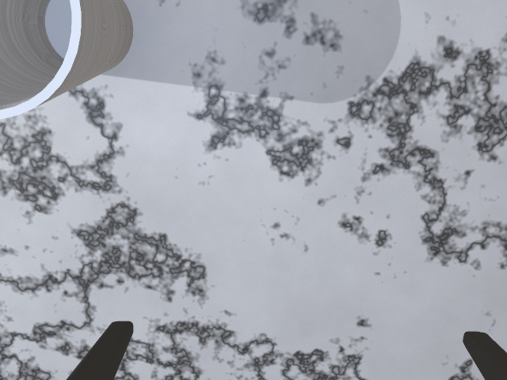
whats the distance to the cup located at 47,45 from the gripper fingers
About 20.8 centimetres.
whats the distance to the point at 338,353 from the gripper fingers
About 21.5 centimetres.
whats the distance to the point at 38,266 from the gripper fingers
About 22.8 centimetres.
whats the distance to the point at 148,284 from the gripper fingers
About 19.6 centimetres.
